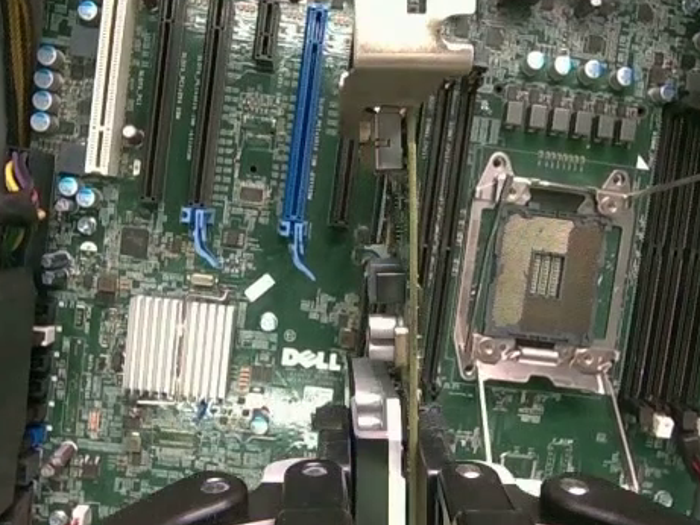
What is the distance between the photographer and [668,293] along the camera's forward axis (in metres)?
0.28

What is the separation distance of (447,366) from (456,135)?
103 mm

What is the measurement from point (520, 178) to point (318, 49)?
104 mm

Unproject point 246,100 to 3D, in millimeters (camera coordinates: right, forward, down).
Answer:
(-44, 254, -70)

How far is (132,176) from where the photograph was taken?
25.4 centimetres

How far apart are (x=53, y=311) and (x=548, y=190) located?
8.76 inches

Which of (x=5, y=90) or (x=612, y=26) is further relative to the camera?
(x=612, y=26)

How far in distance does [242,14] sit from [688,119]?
202mm

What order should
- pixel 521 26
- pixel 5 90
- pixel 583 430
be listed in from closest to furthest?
pixel 5 90
pixel 521 26
pixel 583 430

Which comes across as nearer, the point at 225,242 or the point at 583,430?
the point at 225,242

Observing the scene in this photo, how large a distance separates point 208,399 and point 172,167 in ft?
0.34

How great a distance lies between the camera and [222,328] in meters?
0.26

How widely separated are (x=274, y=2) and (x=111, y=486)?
0.22 meters

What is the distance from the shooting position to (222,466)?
0.27 m

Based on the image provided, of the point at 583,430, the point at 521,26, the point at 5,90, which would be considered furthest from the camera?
the point at 583,430

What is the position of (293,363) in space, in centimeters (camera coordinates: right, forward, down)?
(-2.5, 26.7, 4.5)

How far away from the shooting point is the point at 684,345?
0.28 m

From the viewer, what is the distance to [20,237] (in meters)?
0.22

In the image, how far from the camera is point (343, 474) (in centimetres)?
11.1

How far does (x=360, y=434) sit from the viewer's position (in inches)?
5.17

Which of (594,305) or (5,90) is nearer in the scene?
(5,90)

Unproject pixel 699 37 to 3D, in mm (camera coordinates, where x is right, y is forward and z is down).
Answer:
(157, 265, -102)

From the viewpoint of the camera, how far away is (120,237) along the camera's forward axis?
0.26 m
